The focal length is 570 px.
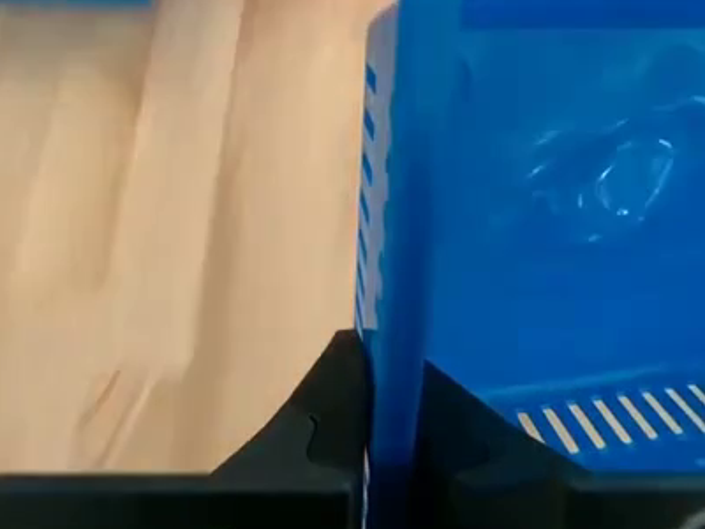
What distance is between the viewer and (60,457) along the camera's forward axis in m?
0.242

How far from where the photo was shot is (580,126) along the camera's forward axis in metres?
0.156

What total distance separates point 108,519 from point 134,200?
263 mm

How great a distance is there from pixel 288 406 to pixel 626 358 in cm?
15.1

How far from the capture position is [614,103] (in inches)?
6.14

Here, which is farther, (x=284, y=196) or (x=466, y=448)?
(x=284, y=196)

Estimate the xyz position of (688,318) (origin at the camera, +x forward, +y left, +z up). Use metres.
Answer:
(0.188, -0.107, -0.017)

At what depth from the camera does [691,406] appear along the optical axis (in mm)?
185

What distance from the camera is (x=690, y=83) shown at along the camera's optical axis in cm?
15.9

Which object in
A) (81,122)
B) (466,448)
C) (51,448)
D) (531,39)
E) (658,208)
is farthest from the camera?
(81,122)

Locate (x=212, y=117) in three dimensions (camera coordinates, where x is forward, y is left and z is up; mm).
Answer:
(290, 73, 76)

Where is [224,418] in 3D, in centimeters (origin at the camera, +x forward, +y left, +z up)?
(25.0, 5.7, -6.8)

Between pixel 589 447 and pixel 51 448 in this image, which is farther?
pixel 51 448

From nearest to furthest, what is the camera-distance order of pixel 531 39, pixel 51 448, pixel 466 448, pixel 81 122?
pixel 466 448 → pixel 531 39 → pixel 51 448 → pixel 81 122

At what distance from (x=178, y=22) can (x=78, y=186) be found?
10.7 cm

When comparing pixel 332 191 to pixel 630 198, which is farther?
pixel 332 191

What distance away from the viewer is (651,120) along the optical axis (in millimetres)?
161

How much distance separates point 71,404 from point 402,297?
0.225 meters

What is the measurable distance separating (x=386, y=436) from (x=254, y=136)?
0.236 m

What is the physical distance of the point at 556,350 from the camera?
0.595ft

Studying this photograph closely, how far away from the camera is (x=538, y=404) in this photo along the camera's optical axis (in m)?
0.181

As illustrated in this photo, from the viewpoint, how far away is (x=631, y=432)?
17.7cm

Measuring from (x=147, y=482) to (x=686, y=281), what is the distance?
0.189 metres
